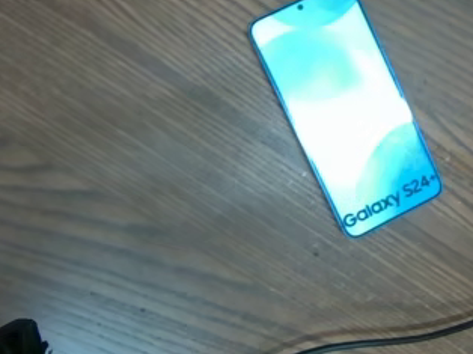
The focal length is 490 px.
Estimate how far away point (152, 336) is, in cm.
32.1
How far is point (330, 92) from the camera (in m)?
0.32
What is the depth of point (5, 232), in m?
0.30
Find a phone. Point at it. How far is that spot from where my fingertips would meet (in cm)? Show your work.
Where the fingertips would meet: pixel (279, 350), depth ≈ 9.5 cm
Phone: pixel (329, 70), depth ≈ 31.6 cm
Forward = object depth − fingertip depth = 31.6 − 9.5 = 22.1 cm
Right of the fingertips ≈ 3.0 cm
Down from the fingertips ≈ -10.3 cm
Total distance = √(forward² + right² + down²) = √(22.1² + 3.0² + (-10.3)²) = 24.6 cm
